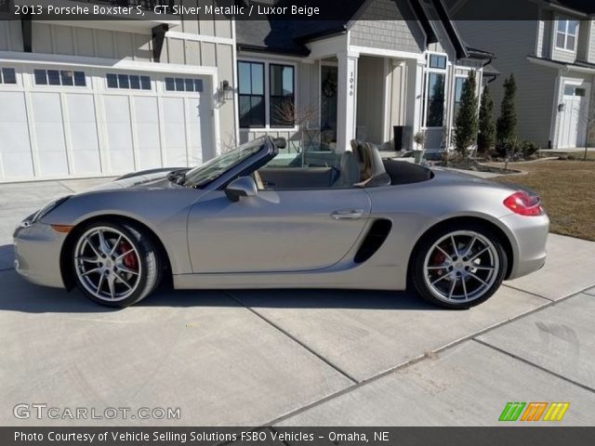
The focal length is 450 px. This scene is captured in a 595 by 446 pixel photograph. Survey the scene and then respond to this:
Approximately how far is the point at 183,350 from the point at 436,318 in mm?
1817

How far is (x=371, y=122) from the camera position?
51.5ft

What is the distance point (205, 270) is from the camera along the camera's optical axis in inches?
132

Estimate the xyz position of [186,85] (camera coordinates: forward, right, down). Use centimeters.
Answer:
(1084, -270, -333)

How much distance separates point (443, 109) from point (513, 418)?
589 inches

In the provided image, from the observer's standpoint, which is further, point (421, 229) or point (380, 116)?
point (380, 116)

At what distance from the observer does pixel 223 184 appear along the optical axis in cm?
336

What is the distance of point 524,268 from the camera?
344 centimetres

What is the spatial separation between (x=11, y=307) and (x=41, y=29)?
7.59 meters

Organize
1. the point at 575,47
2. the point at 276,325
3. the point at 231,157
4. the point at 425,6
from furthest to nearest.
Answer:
the point at 575,47 → the point at 425,6 → the point at 231,157 → the point at 276,325

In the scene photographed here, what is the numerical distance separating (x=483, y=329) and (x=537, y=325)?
16.2 inches

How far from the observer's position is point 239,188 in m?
3.19

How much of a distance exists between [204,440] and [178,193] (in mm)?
1837

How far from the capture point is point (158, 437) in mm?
2080

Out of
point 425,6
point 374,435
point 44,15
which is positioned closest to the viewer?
point 374,435

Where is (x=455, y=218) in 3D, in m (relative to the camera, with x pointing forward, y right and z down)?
(3.37, 1.19, -0.03)

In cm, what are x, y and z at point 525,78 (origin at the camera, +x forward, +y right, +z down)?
(2091, 1068, -677)

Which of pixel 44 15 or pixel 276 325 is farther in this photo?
pixel 44 15

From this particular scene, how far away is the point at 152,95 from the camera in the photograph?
10.4 meters

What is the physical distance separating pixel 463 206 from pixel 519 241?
51 centimetres

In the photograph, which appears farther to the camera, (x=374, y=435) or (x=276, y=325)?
(x=276, y=325)

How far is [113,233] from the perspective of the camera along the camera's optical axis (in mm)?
3363

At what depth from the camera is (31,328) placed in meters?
3.08
